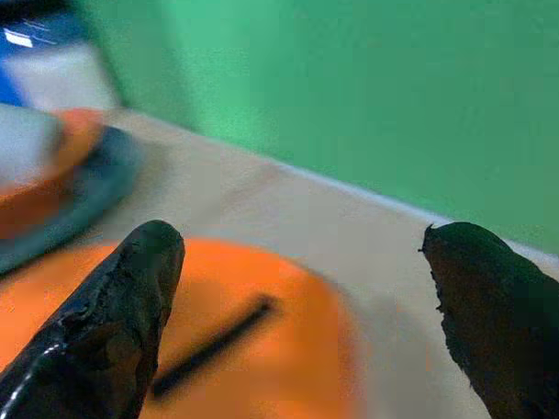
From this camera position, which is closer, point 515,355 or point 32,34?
point 515,355

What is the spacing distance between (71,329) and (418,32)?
0.23 meters

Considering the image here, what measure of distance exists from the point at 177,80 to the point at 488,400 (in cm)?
42.7

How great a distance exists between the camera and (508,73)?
0.631 ft

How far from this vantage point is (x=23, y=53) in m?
0.47

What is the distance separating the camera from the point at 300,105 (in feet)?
1.02

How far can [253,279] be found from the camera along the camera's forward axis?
241mm

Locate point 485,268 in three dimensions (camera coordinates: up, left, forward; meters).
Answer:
(-0.012, -0.042, 0.076)

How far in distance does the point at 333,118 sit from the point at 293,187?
7.0 centimetres

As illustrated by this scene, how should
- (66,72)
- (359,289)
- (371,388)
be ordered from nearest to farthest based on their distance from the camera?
(371,388) < (359,289) < (66,72)

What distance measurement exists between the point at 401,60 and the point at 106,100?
1.271 feet

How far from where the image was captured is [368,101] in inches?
10.30

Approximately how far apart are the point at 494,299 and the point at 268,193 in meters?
0.26

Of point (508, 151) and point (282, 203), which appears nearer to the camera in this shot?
point (508, 151)

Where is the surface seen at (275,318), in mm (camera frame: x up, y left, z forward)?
(-63, 2, 217)

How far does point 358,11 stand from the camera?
233 millimetres

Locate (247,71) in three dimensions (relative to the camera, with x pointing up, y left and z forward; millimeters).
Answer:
(124, 29, 336)

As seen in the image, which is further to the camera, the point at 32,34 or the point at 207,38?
the point at 32,34

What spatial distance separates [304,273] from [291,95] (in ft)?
0.51

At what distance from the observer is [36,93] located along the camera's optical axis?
1.553 feet

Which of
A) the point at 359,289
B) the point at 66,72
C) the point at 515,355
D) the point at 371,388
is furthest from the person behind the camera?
the point at 66,72

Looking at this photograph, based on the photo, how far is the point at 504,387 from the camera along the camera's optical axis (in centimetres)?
6.9

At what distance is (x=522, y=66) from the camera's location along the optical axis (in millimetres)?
186
